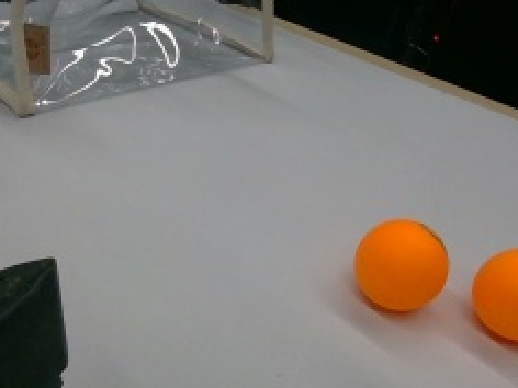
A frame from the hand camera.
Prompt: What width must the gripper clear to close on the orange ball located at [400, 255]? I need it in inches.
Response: 1.5 inches or so.

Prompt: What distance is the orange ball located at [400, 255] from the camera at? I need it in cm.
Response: It's about 19.7 centimetres away.

